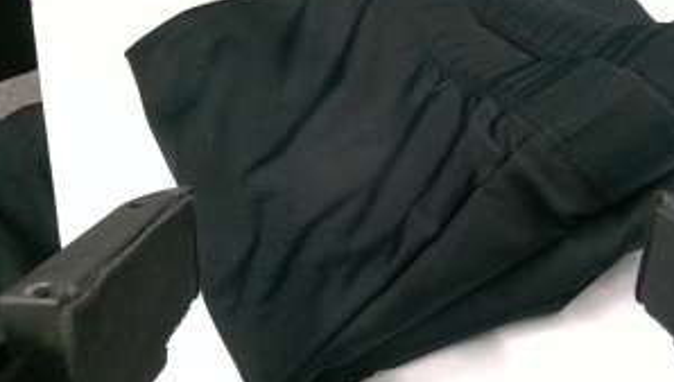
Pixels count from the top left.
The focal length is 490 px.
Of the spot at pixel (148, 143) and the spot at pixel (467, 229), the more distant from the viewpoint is the spot at pixel (148, 143).
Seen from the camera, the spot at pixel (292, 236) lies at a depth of 15.0 cm.
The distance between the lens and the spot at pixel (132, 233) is 6.8 cm.
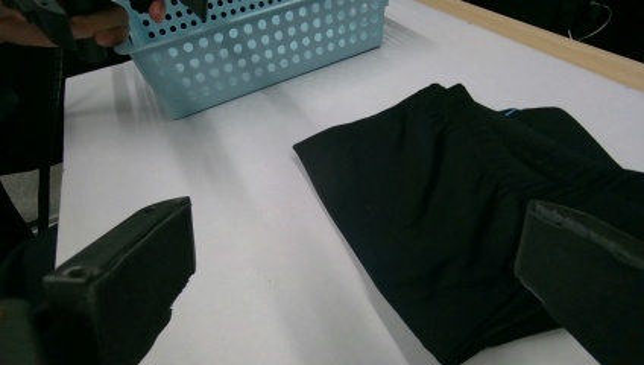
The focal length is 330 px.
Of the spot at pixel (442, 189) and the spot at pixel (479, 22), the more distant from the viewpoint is the spot at pixel (479, 22).
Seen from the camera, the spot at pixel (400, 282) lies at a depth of 18.9 cm.
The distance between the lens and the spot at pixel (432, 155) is 25.1 cm.
